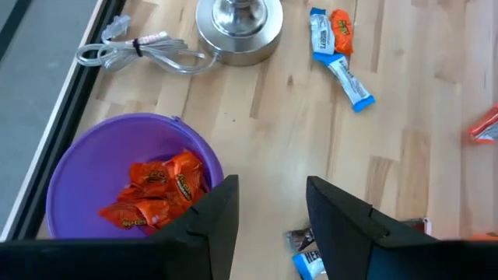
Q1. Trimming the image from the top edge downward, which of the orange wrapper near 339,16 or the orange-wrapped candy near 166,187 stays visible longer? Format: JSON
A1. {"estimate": "the orange-wrapped candy"}

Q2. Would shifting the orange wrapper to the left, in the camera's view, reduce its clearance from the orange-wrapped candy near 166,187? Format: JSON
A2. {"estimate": "yes"}

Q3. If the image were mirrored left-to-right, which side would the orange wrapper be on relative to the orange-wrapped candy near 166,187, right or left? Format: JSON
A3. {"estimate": "left"}

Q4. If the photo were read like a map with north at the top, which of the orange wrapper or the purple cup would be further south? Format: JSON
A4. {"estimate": "the purple cup"}

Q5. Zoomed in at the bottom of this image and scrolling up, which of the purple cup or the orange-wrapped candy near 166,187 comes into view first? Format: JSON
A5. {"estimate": "the orange-wrapped candy"}

